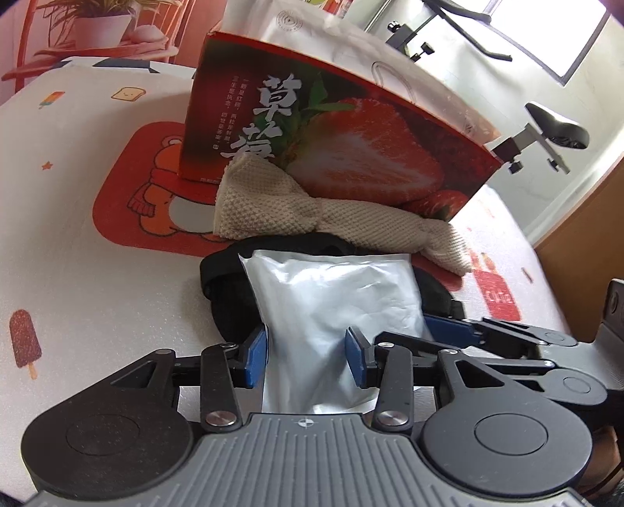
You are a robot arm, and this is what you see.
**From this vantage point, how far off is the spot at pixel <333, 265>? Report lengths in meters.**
Approximately 0.181 m.

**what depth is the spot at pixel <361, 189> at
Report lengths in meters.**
Close to 0.263 m.

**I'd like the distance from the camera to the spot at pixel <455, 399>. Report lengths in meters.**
Looks like 0.063 m.

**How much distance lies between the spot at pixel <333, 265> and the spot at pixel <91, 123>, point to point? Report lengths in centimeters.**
About 29.5 cm.

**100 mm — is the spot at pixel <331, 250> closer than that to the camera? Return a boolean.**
False

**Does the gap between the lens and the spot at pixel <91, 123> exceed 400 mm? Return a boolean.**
False

